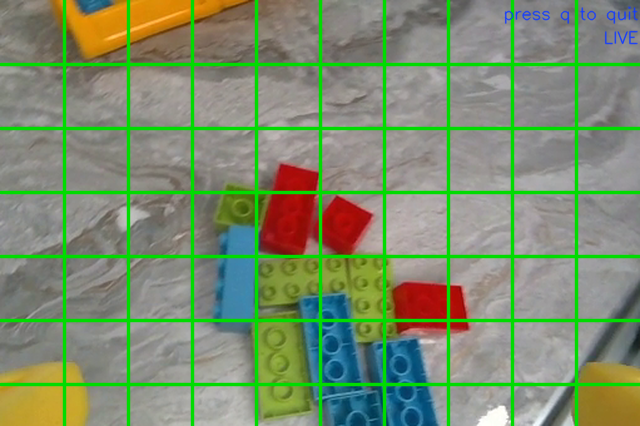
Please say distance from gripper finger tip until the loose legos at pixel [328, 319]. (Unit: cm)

About 23.3 cm.

